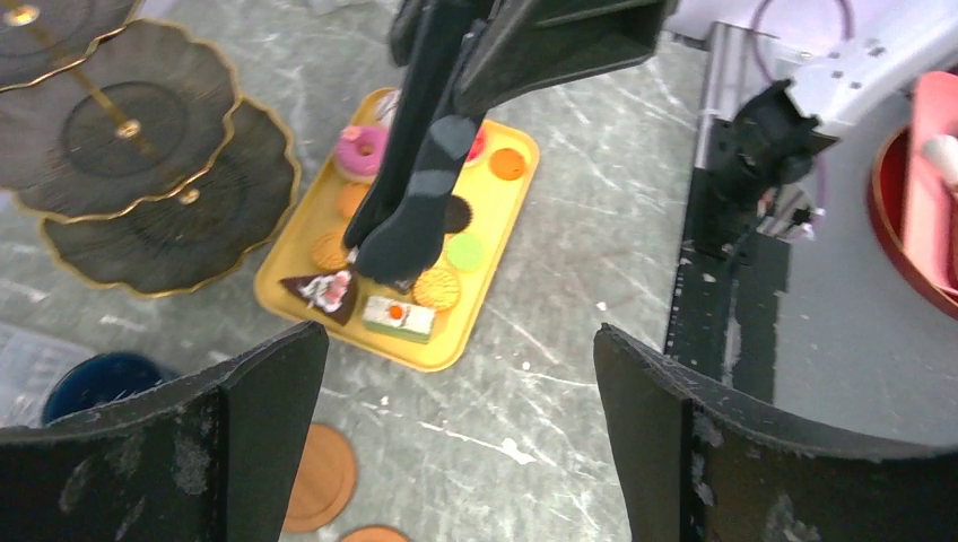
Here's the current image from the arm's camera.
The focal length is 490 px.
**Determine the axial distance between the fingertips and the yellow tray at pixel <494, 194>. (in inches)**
Around 13.6 inches

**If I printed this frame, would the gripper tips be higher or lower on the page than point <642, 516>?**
Higher

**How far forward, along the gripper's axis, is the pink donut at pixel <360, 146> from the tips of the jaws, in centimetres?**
Around 37.1 centimetres

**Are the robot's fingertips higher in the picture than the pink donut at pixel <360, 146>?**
No

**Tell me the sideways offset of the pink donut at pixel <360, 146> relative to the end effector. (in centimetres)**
Left by 12.8 centimetres

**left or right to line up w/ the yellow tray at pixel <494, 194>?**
Right

